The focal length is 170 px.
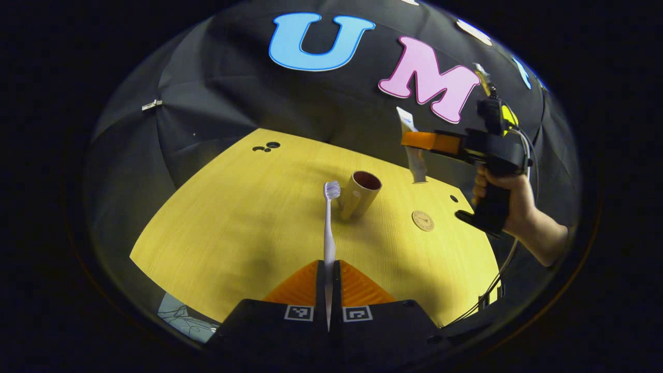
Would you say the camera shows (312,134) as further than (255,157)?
Yes

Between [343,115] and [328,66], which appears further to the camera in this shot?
[343,115]

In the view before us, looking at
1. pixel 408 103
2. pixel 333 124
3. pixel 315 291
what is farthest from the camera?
pixel 333 124

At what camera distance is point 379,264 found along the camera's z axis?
30.6 cm

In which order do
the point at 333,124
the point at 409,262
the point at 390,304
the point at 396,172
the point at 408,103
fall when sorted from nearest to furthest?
the point at 390,304, the point at 409,262, the point at 408,103, the point at 333,124, the point at 396,172

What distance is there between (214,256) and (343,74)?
0.624 meters

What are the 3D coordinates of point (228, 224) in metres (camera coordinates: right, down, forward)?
(-0.206, 0.078, 0.284)

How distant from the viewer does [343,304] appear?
7.4cm

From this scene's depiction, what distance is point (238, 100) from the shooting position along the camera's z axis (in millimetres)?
457

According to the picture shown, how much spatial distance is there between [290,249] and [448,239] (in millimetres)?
483

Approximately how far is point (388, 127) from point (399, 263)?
503mm

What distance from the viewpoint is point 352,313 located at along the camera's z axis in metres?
0.061

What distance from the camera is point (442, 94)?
37.2 centimetres

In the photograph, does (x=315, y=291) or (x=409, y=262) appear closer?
(x=315, y=291)

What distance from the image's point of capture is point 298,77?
411mm

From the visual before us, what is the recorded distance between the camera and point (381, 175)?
0.598m

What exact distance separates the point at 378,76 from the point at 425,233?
0.562m

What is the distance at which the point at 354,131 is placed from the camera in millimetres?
582

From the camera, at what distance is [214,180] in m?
0.359

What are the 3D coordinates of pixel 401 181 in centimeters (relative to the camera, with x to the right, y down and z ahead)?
(28.3, -4.3, 61.3)

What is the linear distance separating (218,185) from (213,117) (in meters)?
0.358

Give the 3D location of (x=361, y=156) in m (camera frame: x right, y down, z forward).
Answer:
(0.135, -0.167, 0.684)

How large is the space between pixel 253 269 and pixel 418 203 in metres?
0.541
